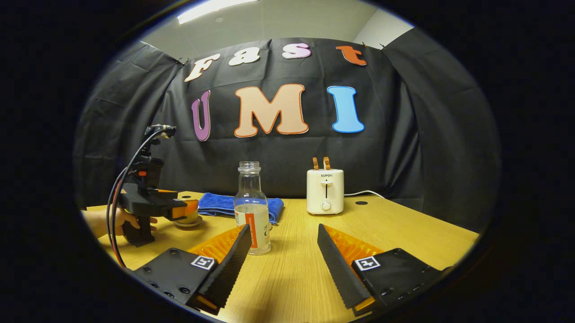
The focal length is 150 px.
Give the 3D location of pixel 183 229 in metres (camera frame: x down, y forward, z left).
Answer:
(0.205, 0.277, 0.291)

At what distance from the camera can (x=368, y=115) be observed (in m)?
0.625

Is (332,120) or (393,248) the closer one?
(393,248)

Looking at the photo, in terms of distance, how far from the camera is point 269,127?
2.213 ft

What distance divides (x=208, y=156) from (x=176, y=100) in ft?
2.136

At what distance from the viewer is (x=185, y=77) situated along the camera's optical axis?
2.452 ft

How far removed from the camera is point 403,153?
58.1 centimetres

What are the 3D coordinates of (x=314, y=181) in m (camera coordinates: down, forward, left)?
(0.061, 0.460, -0.084)

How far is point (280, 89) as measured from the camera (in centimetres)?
67.0

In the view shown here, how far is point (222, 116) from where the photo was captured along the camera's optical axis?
2.323ft

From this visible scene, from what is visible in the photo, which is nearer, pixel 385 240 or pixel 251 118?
pixel 385 240

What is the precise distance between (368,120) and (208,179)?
967mm

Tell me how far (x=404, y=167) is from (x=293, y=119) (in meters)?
0.663

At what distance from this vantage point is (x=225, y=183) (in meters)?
0.744

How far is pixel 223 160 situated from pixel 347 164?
0.646 m

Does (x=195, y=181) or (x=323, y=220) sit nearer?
(x=323, y=220)

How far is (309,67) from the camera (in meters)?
0.666

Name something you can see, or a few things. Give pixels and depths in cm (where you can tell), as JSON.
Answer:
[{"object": "wooden table", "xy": [404, 237]}, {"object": "teacup", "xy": [190, 220], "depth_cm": 29.8}, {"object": "bottle", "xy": [252, 211], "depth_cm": 22.1}]
